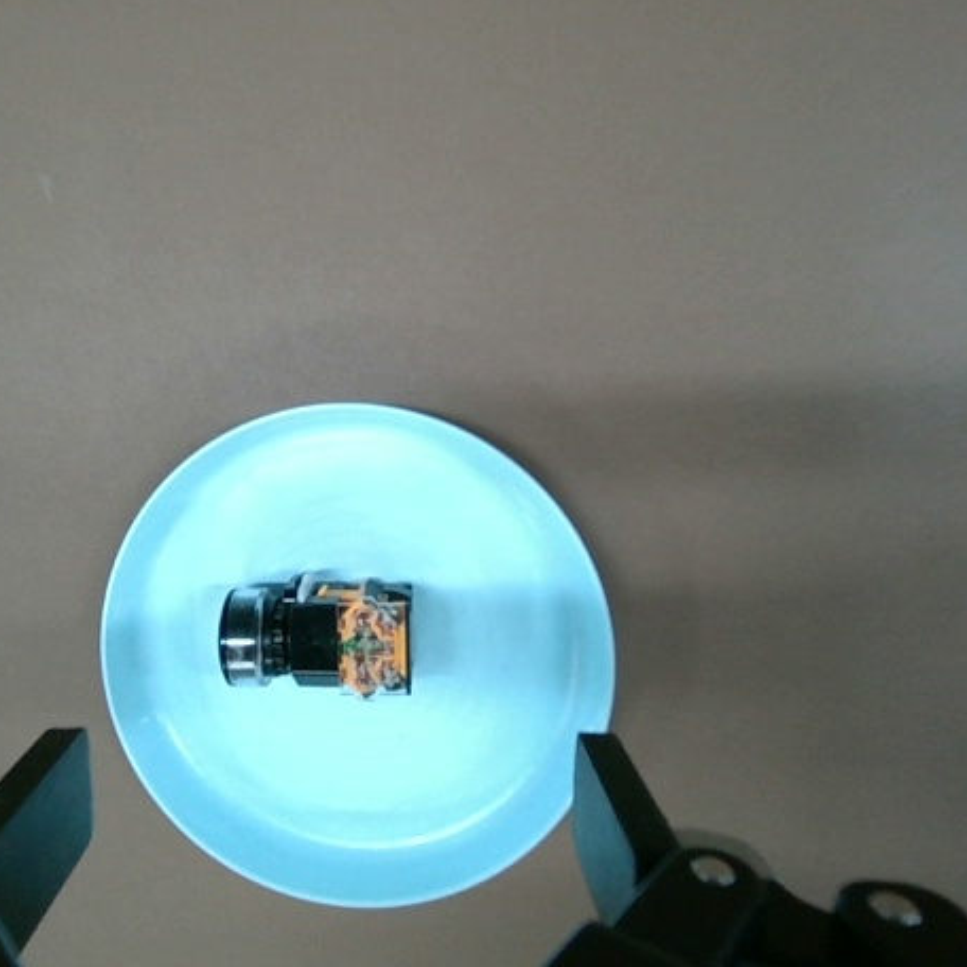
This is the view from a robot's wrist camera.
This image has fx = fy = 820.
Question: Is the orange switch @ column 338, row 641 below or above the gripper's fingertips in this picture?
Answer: Above.

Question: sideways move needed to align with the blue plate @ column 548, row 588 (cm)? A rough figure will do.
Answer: Right 7 cm.

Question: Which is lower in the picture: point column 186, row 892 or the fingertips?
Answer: Point column 186, row 892.

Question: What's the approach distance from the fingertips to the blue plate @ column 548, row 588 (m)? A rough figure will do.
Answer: Approx. 0.13 m.

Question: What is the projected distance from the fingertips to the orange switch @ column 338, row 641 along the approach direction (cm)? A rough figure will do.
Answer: Approx. 12 cm.

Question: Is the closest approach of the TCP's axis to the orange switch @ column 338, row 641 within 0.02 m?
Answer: Yes.

